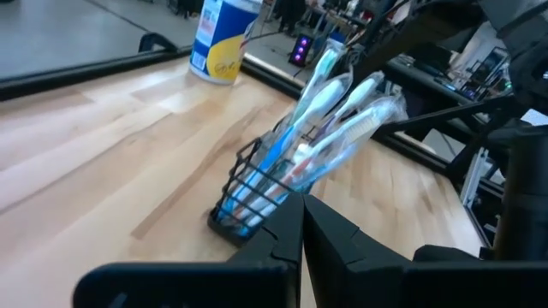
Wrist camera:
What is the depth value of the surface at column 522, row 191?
~22.0 cm

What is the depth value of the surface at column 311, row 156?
~26.5 cm

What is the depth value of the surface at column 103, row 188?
~31.7 cm

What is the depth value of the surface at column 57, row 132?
~35.2 cm

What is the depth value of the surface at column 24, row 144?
~32.2 cm

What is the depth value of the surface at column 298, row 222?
~8.0 cm

